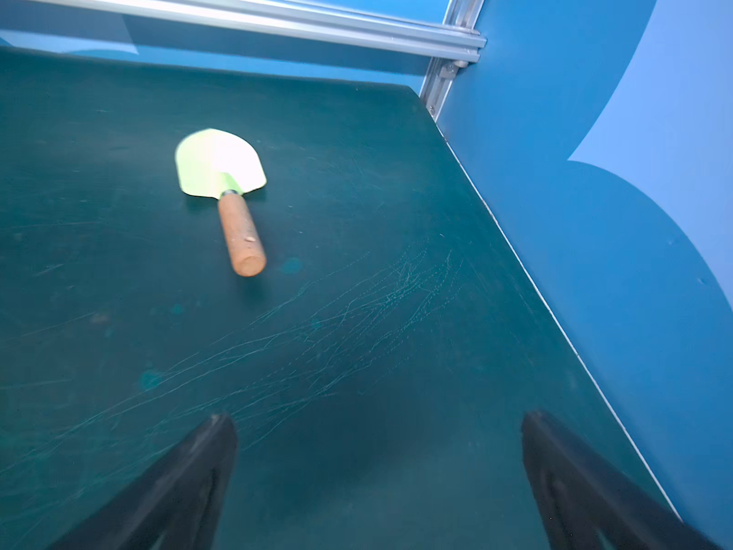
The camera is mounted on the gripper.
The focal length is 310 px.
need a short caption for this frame Small trowel on a scratched green tabletop
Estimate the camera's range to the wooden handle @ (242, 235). 253 mm or so.
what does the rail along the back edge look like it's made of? It looks like extruded aluminium.
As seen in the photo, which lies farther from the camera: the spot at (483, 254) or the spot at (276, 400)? the spot at (483, 254)
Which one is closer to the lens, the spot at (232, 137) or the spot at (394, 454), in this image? The spot at (394, 454) is nearer.
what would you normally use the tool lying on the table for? digging or scooping soil
